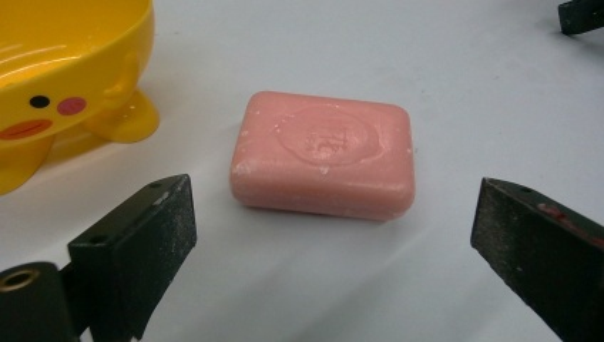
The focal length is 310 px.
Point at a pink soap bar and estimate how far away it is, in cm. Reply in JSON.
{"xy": [324, 156], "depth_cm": 12.6}
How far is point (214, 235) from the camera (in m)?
0.136
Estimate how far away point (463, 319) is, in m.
0.122
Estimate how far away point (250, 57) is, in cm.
19.8
